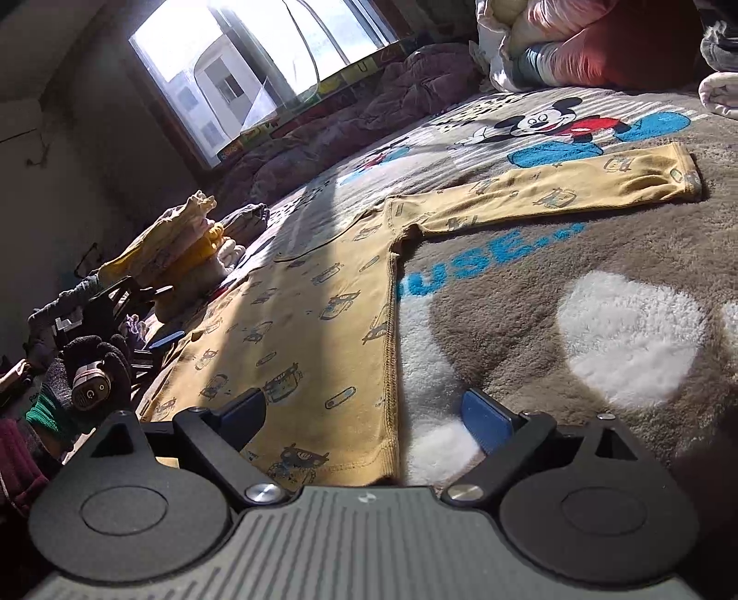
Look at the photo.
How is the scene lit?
Bright sunlight from the window, with strong shadows
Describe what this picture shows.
A gripper is held over a yellow long-sleeved top laid out on a fuzzy Mickey Mouse blanket, with piles of fabric and a window in the background.
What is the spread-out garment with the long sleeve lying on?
A fuzzy cartoon blanket
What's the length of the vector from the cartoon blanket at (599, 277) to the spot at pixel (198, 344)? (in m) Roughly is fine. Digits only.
0.39
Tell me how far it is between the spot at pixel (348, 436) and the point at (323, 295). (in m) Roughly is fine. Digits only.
0.16
